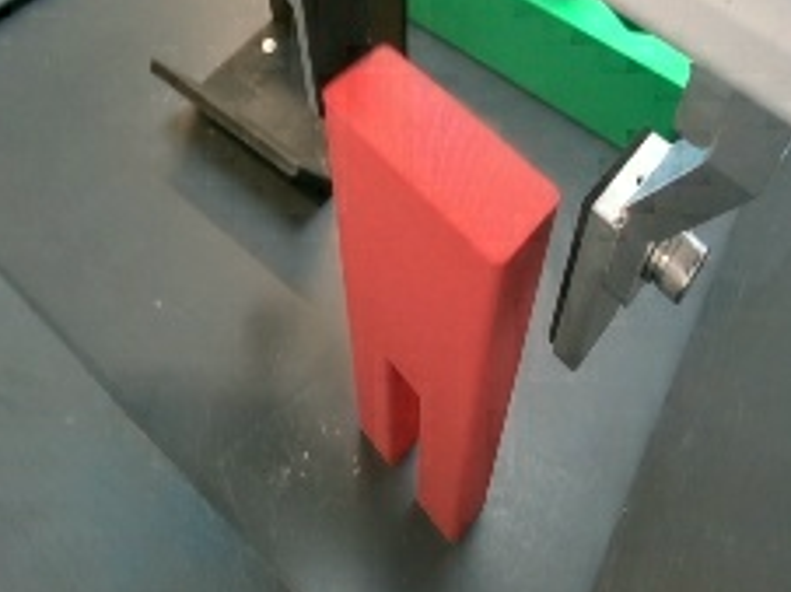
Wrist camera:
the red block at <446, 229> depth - 12.9 centimeters
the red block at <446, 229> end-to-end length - 14.1 centimeters
